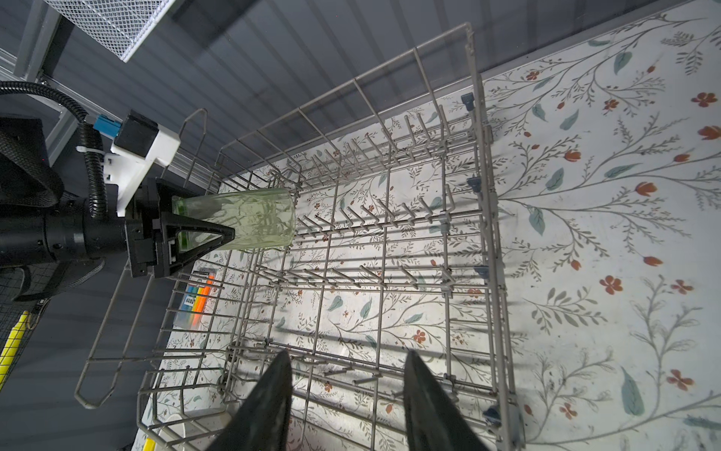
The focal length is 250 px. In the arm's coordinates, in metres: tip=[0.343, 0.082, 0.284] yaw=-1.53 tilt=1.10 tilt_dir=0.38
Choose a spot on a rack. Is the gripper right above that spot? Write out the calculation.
Rack: pixel (389, 254)
Spot straight below the gripper: (471, 371)
Gap right in the image ≈ -0.089 m
Gap up in the image ≈ 0.157 m
Image right, in the arm's axes = (cos(yaw), sin(yaw)) = (cos(-1.53), sin(-1.53)) = (0.041, -0.999)
Image up, in the arm's axes = (-sin(yaw), cos(yaw)) = (0.999, 0.041)
Move = gap right × image right + gap up × image up = -0.089 × (0.041, -0.999) + 0.157 × (0.999, 0.041) = (0.153, 0.095) m
Target = tip + move = (0.343, 0.082) + (0.153, 0.095) = (0.496, 0.177) m
Length of the move = √(0.153² + 0.095²) = 0.180 m
Lined up (within 0.02 m)? 0.180 ≥ 0.02, so no
